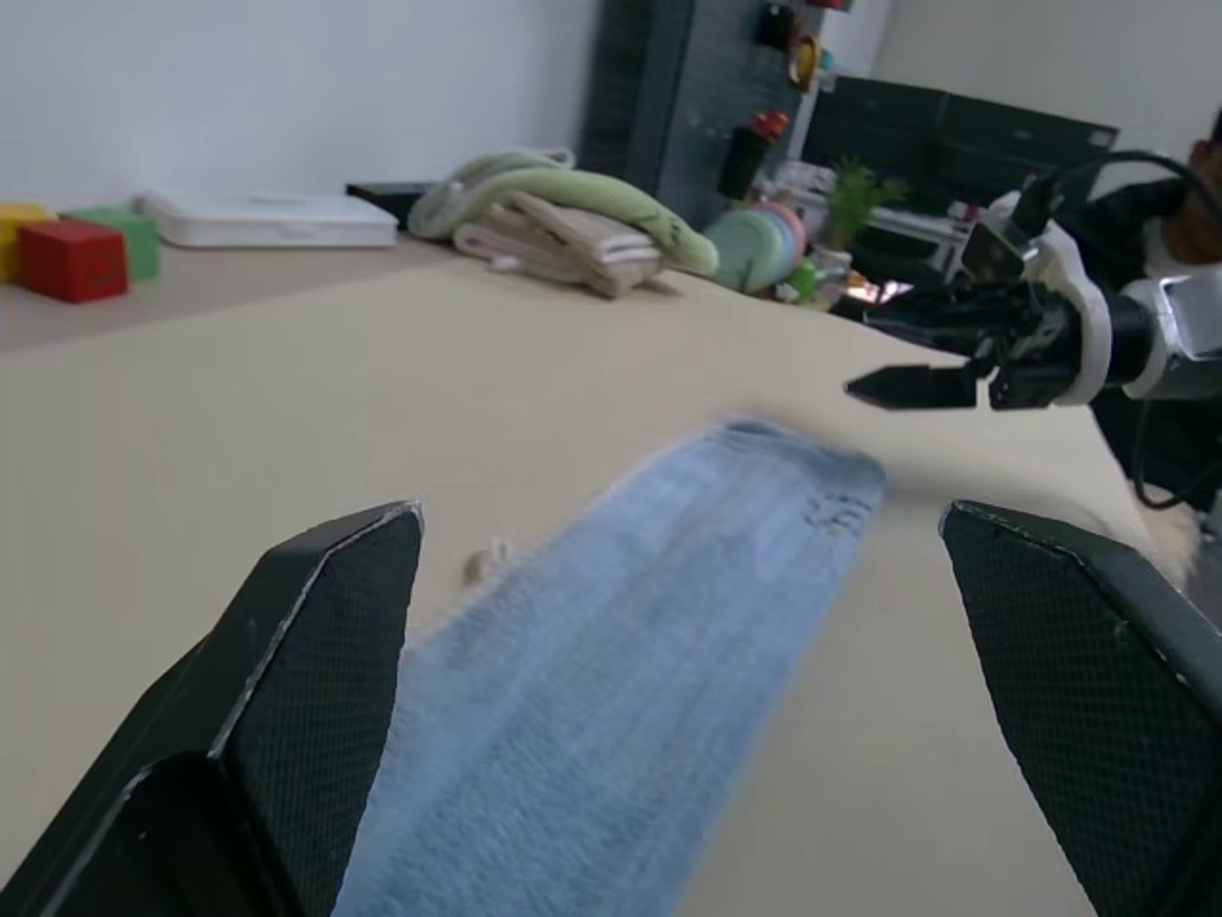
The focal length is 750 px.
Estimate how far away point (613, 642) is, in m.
0.244
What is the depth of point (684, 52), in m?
1.128
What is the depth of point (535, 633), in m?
0.240
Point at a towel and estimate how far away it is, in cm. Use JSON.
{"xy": [579, 717], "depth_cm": 21.3}
